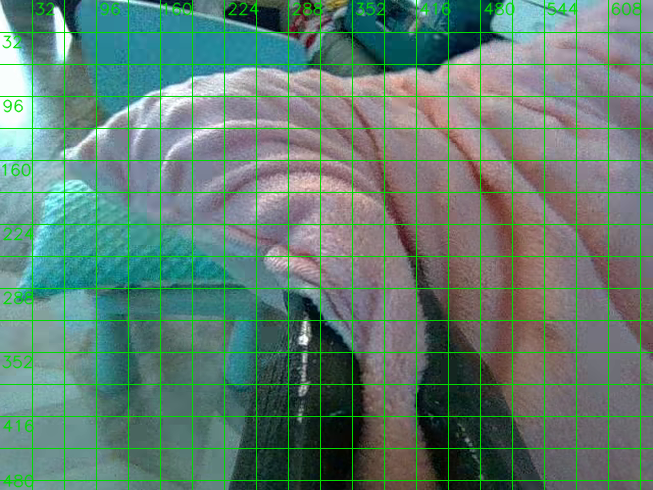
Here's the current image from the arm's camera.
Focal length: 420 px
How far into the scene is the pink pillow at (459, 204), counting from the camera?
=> 0.106 meters
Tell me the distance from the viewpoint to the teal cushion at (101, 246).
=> 0.641 meters
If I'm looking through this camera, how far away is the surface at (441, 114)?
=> 0.132 meters
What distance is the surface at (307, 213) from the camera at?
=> 0.078 meters
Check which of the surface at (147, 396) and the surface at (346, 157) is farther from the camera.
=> the surface at (147, 396)
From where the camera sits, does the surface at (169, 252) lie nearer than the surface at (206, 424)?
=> yes
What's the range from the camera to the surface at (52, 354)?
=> 0.879 meters
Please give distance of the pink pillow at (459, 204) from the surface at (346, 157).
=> 0.031 meters
